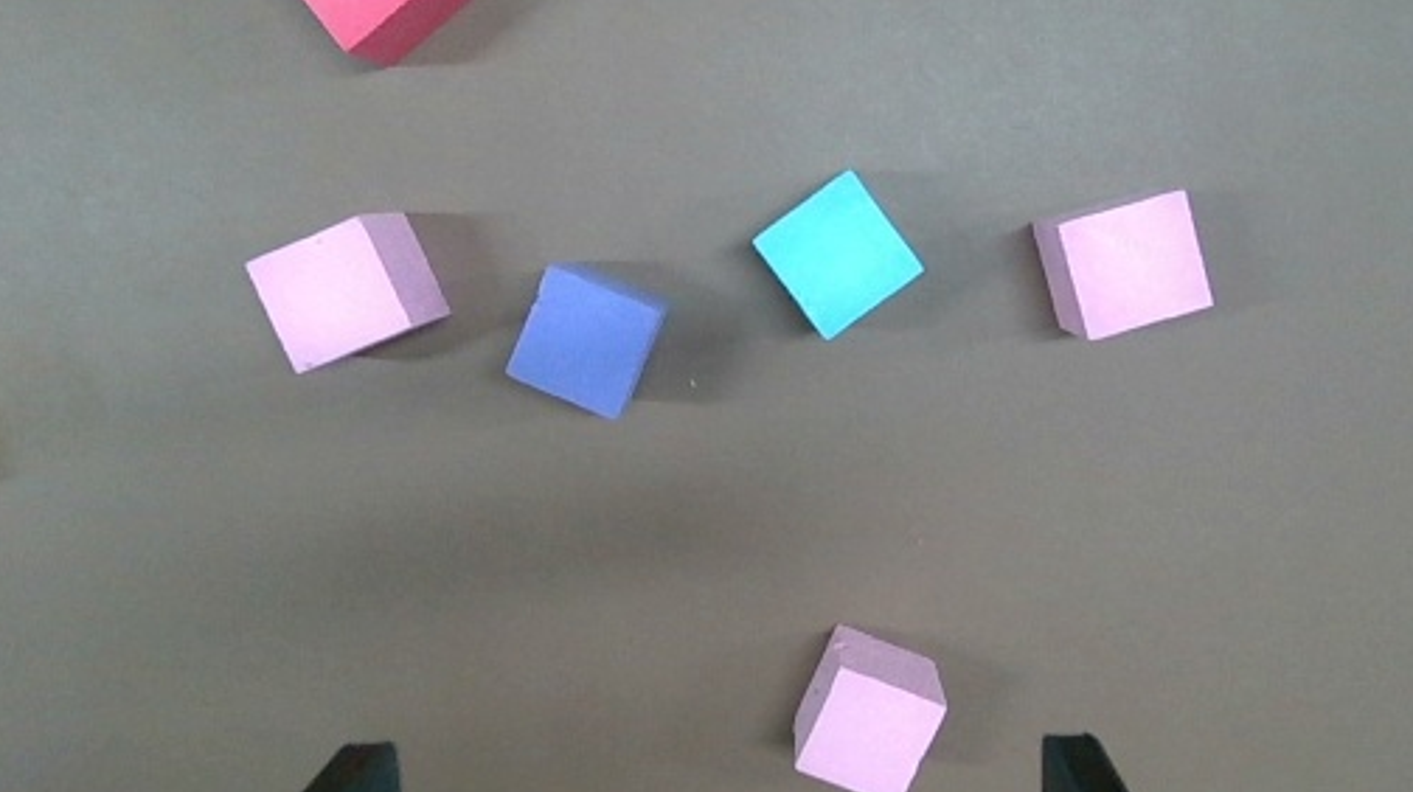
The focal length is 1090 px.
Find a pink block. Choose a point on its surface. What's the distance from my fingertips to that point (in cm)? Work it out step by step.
Where the fingertips would meet: at (724, 751), depth ≈ 16.4 cm
Pink block: at (872, 720), depth ≈ 55.2 cm
Ahead = object depth - fingertip depth = 55.2 - 16.4 = 38.8 cm
Right of the fingertips ≈ 5.0 cm
Down from the fingertips ≈ 12.6 cm
Straight-line distance = sqrt(ahead^2 + right^2 + down^2) = sqrt(38.8^2 + 5.0^2 + 12.6^2) = 41.1 cm
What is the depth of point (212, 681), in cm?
61.6
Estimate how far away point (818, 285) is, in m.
0.523
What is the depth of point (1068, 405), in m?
0.588
